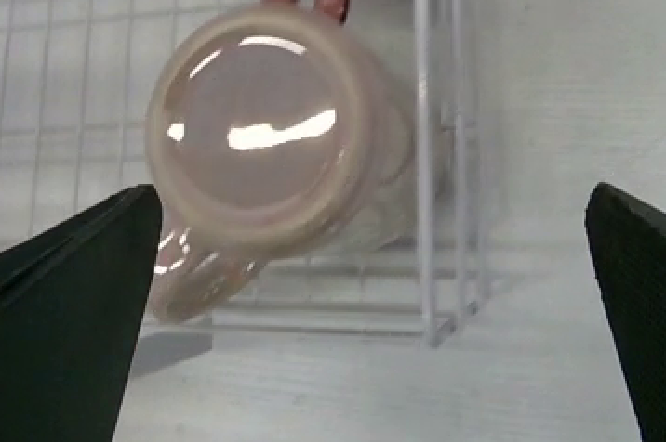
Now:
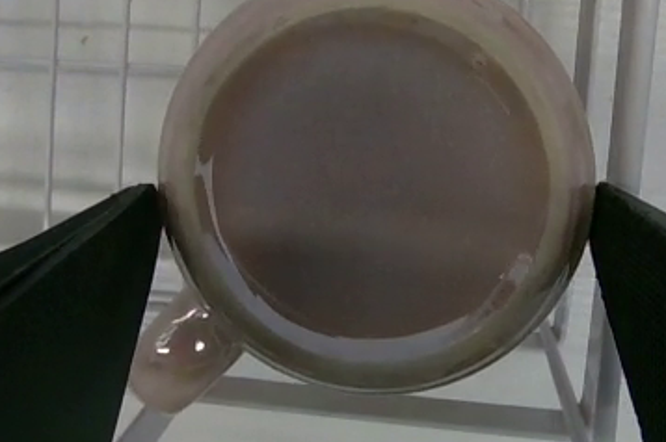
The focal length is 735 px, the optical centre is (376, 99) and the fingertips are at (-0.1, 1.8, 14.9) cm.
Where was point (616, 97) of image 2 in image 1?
[533, 139]
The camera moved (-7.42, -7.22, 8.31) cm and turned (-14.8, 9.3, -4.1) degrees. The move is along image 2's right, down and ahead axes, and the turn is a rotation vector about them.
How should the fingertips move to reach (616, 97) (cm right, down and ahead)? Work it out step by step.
In image 1: (533, 139)
Lens distortion: small
Corrected for the turn = (533, 139) rotated by (14.8, -9.3, 4.1) degrees = (416, -45)
Shift in x = 416 - 616 = -200 px
Pixels from centre = 416 - 376 = 40 px
Depth = (focal length * move right - pixels from centre * move ahead) / shift = (735 * (-7.42) - 40 * 8.31) / (-200) = (-5453.7 - 332.4) / (-200) = -5786.1 / (-200) = 28.9 cm
Right of the camera = (x - centre x) * depth / focal length = (616 - 376) * 28.9 / 735 = 9.4 cm
Down from the camera = (y - centre y) * depth / focal length = (97 - 99) * 28.9 / 735 = -0.1 cm
From the fingertips = (right, down, depth) - fingertips = (9.4, -0.1, 28.9) - (-0.1, 1.8, 14.9) = (9.5, -1.9, 14.0) cm
If I closed now, would that point be between the fingertips? no
